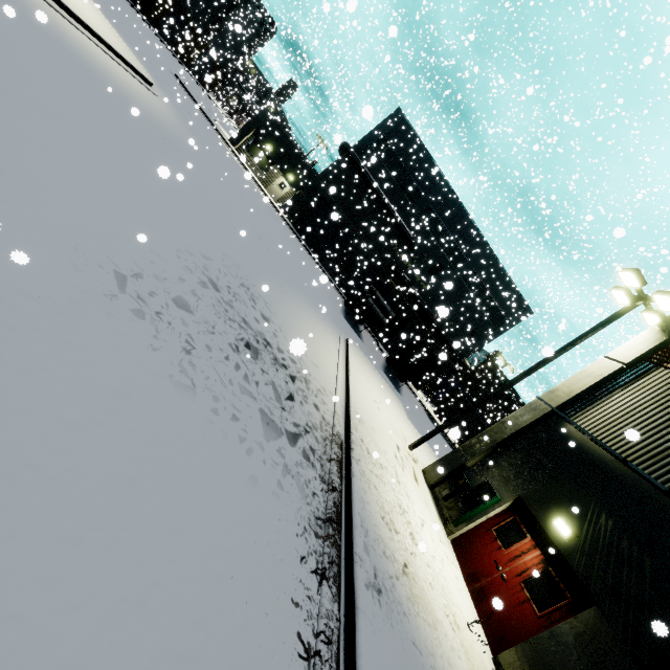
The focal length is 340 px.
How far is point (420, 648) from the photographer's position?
4723 mm

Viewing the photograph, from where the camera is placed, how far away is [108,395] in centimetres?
331

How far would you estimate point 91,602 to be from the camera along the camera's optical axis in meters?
2.20

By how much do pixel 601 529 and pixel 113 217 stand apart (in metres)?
11.6

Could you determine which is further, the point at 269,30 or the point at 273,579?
the point at 269,30

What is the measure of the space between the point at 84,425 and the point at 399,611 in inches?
193

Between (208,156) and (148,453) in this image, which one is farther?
(208,156)

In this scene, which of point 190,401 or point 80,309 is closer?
point 80,309

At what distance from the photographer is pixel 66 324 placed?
342cm

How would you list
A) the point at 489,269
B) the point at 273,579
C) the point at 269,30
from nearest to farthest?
the point at 273,579 < the point at 489,269 < the point at 269,30

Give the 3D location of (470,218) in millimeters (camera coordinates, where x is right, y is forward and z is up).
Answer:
(12615, 31172, 10861)

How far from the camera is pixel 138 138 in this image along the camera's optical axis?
31.0ft

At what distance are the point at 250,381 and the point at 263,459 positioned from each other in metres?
1.60

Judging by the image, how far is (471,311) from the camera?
119 ft

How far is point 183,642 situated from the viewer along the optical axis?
251cm

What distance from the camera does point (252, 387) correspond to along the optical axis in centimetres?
594

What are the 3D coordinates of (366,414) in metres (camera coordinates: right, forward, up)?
(1.03, 10.79, -2.55)

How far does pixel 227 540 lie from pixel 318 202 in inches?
1366

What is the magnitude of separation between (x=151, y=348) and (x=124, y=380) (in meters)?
0.79

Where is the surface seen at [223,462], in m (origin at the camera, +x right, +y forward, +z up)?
(-1.36, 4.10, -1.56)

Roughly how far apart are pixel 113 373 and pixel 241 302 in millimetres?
4846

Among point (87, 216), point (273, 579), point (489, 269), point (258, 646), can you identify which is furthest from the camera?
point (489, 269)

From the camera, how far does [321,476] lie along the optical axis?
238 inches
